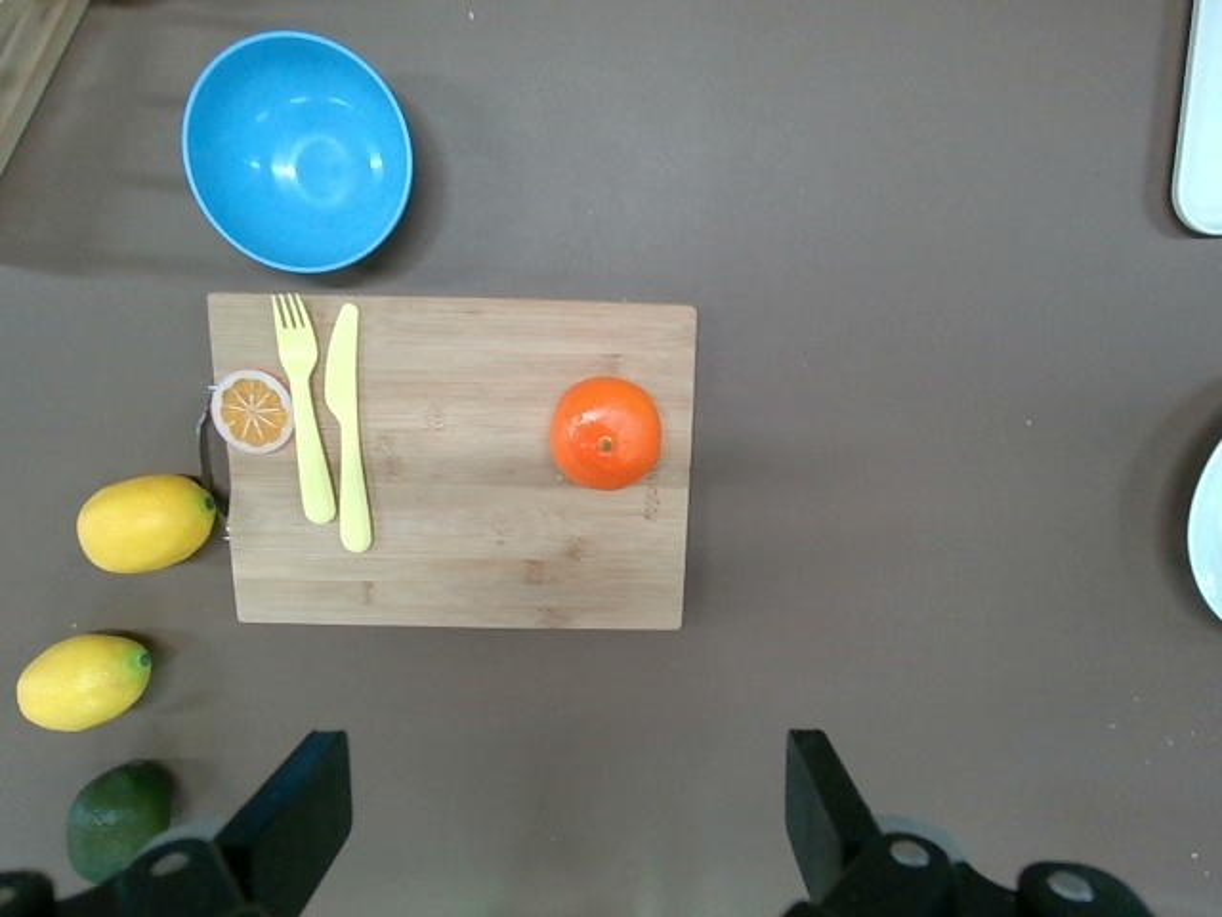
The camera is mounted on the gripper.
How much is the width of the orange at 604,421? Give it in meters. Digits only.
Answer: 0.071
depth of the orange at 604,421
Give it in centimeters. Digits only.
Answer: 46.3
